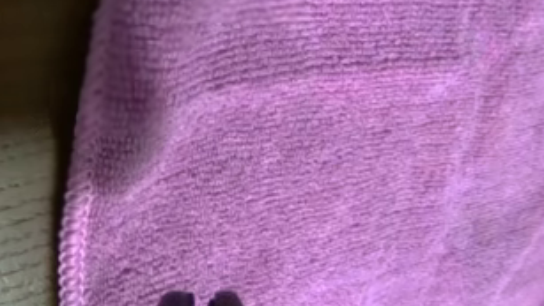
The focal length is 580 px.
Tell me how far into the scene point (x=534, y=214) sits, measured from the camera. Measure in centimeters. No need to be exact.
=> 26 centimeters
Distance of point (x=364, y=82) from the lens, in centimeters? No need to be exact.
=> 15 centimeters
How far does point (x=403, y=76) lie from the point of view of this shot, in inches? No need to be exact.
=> 6 inches
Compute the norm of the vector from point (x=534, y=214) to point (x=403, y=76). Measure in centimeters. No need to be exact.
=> 13 centimeters
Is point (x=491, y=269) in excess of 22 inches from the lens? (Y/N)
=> N
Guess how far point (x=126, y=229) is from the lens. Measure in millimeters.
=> 123 millimeters
